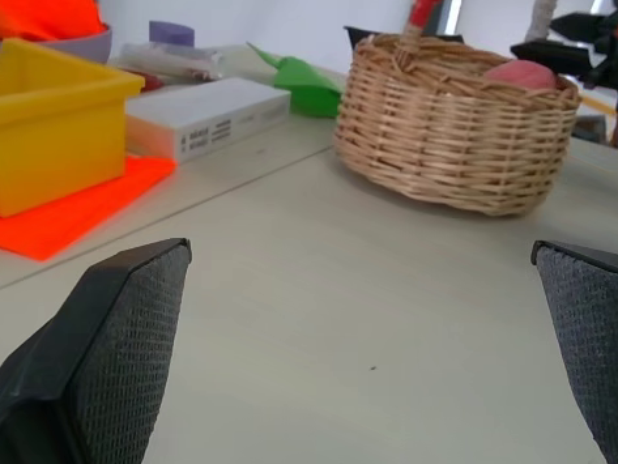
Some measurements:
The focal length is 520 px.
The scene depth at the spot at <110, 452> is 68 millimetres.
distance from the spot at <427, 183> to the spot at <383, 157> is roughly 40 millimetres
Looking through the camera, the spot at <444, 69> is about 368 millimetres away.
In this image, the depth of the spot at <383, 157> is roughly 399 millimetres.
The z-distance from the camera to the spot at <118, 336> is 71 millimetres.
In the real scene, the spot at <156, 293> and the spot at <444, 69> are separated by 333 millimetres, point to point.
The spot at <288, 96> lies at roughly 550 millimetres from the camera.
A string stretched from the spot at <110, 452> to the spot at <118, 336> would measure 15 millimetres.
